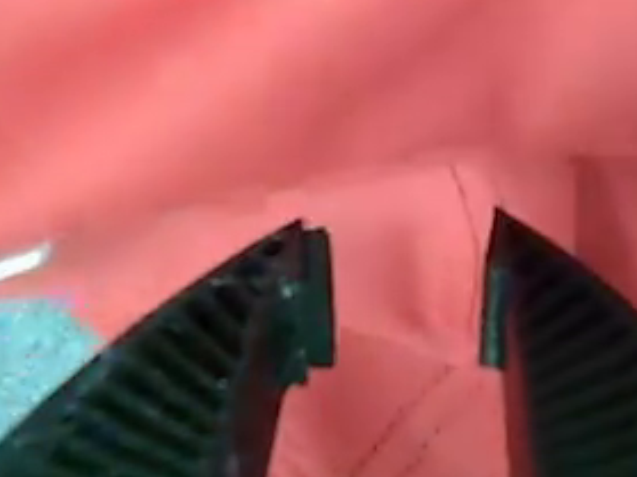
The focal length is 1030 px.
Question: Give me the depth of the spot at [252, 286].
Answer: Roughly 12.0 cm.

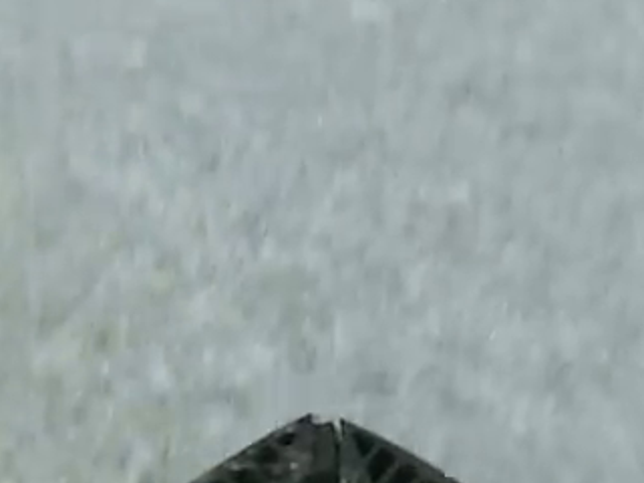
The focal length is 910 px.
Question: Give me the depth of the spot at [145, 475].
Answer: Roughly 22.3 cm.

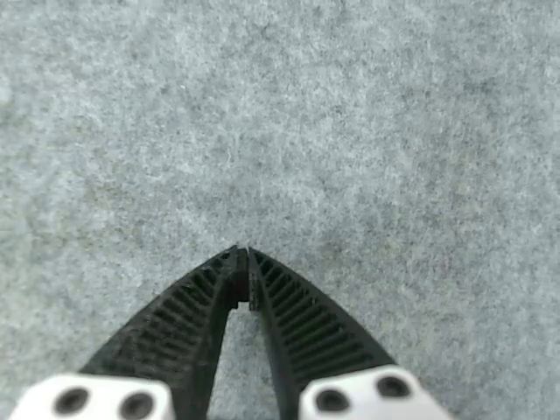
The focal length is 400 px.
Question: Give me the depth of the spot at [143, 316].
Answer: Roughly 9.7 cm.

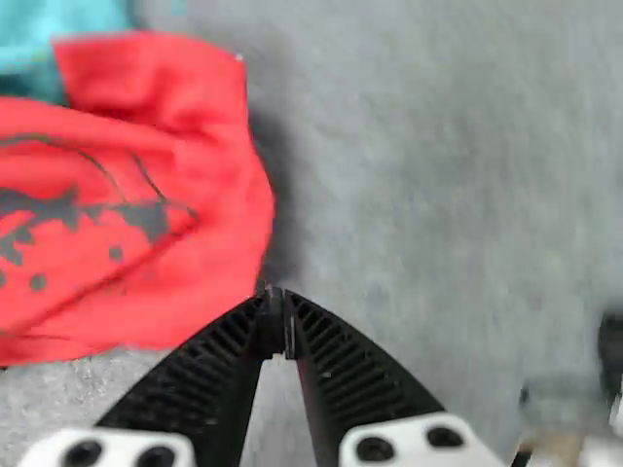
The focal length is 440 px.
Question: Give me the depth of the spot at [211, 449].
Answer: Roughly 7.5 cm.

